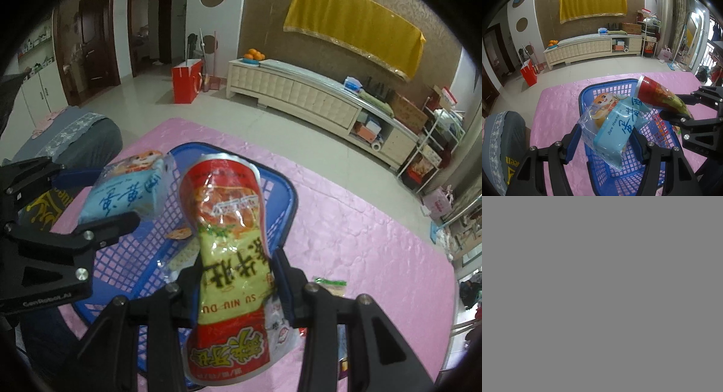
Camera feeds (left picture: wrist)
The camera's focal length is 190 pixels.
- the surface at (x=244, y=197) depth from viewpoint: 4.4in
- the small cracker packet at (x=181, y=256) depth from viewpoint: 10.0in
- the basket at (x=286, y=217) depth from viewpoint: 7.4in
- the surface at (x=174, y=99) depth from viewpoint: 53.2in
